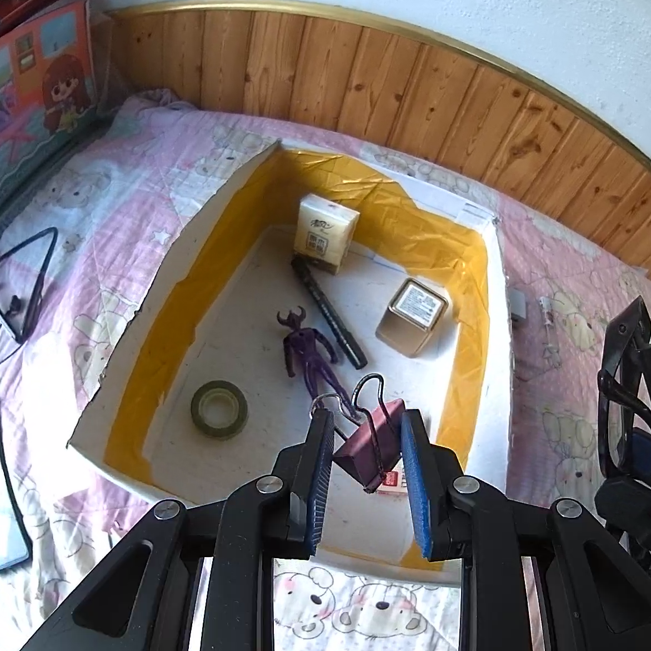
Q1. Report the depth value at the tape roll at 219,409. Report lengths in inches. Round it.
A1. around 10 in

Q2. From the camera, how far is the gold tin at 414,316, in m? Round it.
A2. around 0.30 m

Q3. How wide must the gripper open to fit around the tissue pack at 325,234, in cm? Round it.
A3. around 6 cm

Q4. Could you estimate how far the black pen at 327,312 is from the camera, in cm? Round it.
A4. around 32 cm

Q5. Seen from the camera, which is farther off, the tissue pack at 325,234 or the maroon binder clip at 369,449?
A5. the tissue pack

